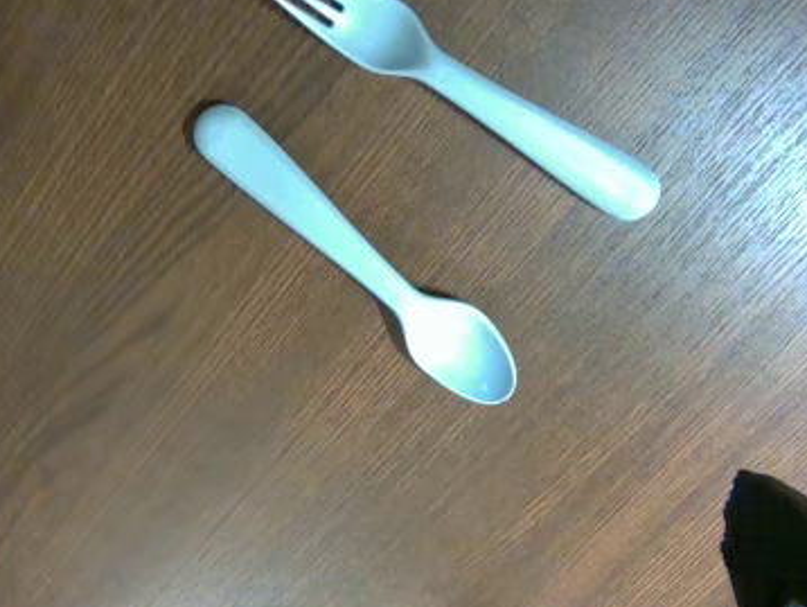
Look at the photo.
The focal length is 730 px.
The end effector reaches the pale fork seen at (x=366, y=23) with its fingertips after moving 0.4 inches right, 1.5 inches up and 7.4 inches forward.
